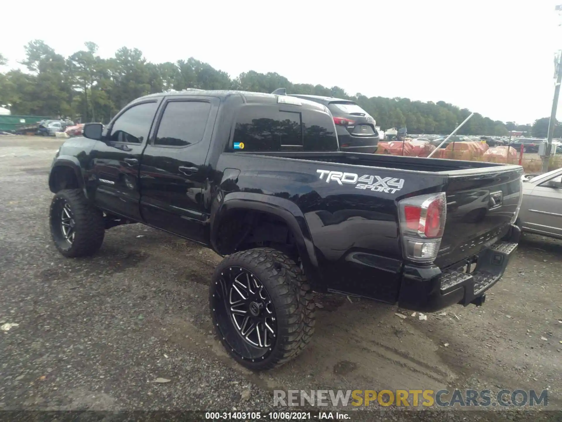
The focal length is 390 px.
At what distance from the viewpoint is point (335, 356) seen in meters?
3.00

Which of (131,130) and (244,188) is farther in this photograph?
(131,130)

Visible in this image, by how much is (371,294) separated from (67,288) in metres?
3.13

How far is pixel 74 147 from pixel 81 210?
80 centimetres

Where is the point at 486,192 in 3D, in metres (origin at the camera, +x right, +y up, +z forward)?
(1.32, 0.12, 2.51)

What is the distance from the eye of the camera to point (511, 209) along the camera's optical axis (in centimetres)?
295

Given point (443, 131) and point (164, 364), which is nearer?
point (164, 364)

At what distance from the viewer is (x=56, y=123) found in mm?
36250

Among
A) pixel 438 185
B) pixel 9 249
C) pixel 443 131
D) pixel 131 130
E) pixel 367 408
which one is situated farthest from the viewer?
pixel 443 131

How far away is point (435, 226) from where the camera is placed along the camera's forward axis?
2104mm

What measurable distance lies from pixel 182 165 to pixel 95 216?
185 centimetres

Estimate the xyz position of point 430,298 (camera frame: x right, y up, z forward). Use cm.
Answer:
(82, -48, 214)

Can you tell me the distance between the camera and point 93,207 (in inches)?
179

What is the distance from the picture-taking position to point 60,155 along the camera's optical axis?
15.9ft

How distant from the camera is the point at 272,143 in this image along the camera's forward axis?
355 cm

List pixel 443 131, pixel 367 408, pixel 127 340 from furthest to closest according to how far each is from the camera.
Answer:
pixel 443 131
pixel 127 340
pixel 367 408

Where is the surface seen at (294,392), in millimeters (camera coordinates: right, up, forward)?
(90, -1202, 2592)

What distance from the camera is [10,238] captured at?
530 cm

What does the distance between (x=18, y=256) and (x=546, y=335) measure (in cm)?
566

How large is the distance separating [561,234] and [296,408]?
15.9ft

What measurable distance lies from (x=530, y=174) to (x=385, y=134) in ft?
104

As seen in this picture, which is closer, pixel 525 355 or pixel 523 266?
pixel 525 355

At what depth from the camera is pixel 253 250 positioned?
2824 mm
